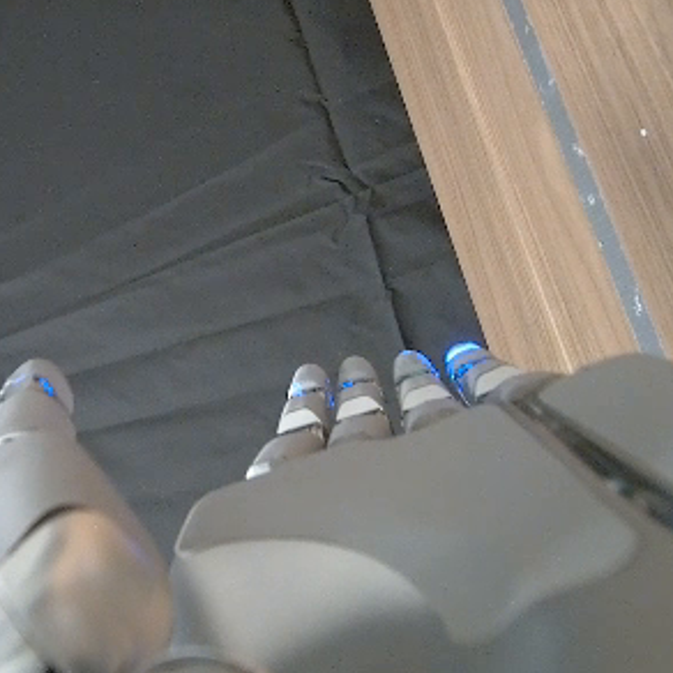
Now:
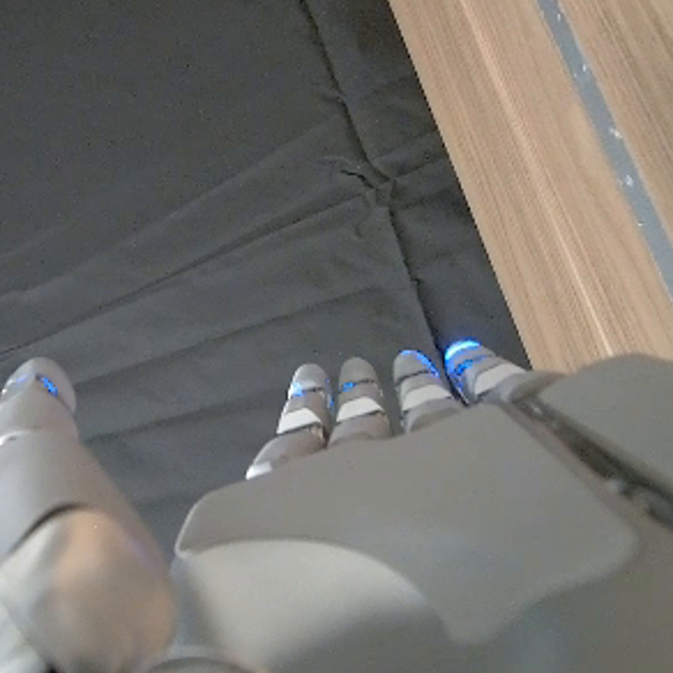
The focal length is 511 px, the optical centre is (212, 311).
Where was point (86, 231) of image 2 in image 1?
[63, 226]
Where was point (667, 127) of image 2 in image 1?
[626, 147]
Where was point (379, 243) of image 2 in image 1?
[355, 250]
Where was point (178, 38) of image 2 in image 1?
[163, 34]
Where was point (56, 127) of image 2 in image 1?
[37, 119]
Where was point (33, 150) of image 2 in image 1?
[12, 141]
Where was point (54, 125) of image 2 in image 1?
[34, 117]
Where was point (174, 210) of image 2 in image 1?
[152, 209]
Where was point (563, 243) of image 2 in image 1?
[529, 259]
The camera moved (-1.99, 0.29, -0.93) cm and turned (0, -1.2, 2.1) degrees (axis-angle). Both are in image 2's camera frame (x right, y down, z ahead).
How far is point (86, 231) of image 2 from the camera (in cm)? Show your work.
Same point in image 1: (63, 226)
Lens distortion: small
Corrected for the turn = (63, 226) rotated by (0, 1.2, -2.1) degrees = (72, 232)
Disparity in x = 72 - 86 = -14 px
Pixels from centre = 72 - 212 = -140 px
Depth = (focal length * move right - pixels from centre * move ahead) / disparity = (511 * (-1.99) - (-140) * (-0.93)) / (-14) = (-1016.89 - 130.2) / (-14) = -1147.09 / (-14) = 81.9 cm
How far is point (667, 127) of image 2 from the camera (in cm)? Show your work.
Same point in image 1: (626, 147)
Lens distortion: small, but non-square pixels can throw off triangulation
Depth by eye: about 21.9 cm
